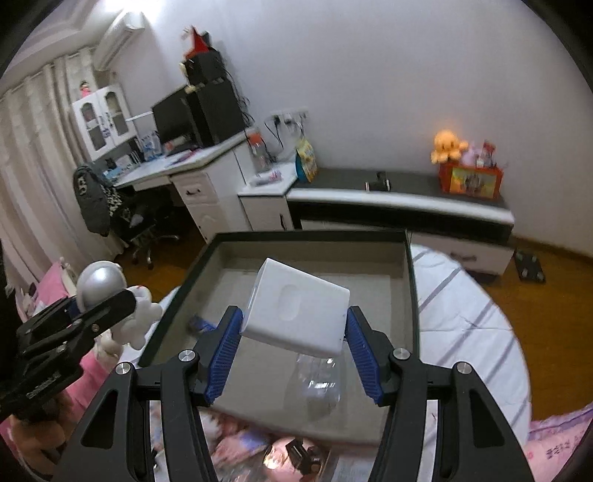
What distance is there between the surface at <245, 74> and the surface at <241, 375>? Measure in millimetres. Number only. 1496
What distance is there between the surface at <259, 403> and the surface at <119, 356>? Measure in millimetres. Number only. 678
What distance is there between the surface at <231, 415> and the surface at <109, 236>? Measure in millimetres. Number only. 2592
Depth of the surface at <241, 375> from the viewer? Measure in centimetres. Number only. 22.3
